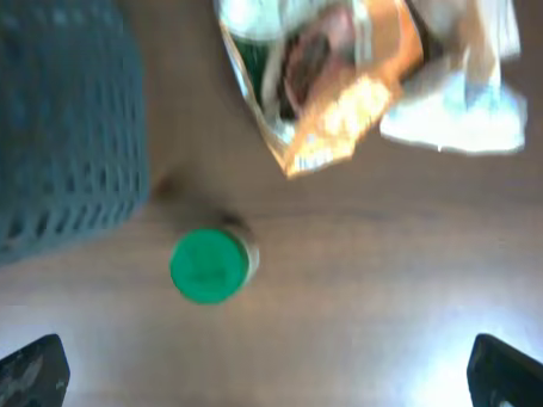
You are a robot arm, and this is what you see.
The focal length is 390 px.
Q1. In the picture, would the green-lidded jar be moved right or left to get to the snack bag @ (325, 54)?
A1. right

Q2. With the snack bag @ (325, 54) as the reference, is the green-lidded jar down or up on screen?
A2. down

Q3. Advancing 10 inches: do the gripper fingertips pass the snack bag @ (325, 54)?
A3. yes

